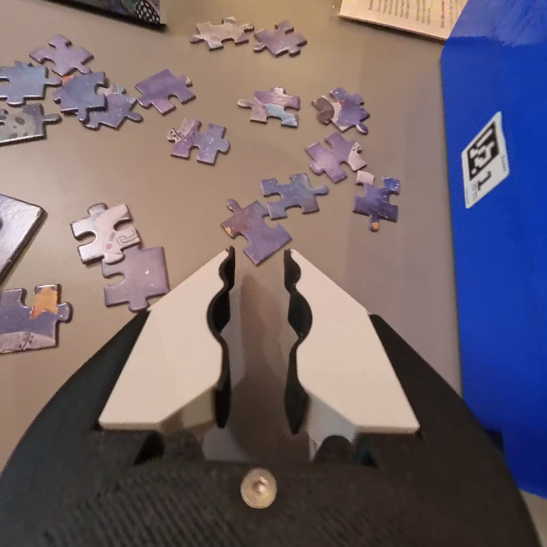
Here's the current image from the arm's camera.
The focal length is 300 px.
What's the straight distance from pixel (256, 412) over to pixel (305, 236), in millimeters? Just the number.
Answer:
97
Checking: how far is pixel (82, 30) from my camera right now, in millimeters? Just the number.
Answer:
215
Of the two, pixel (401, 404) and pixel (490, 278), which one is farther back?
Answer:
pixel (490, 278)
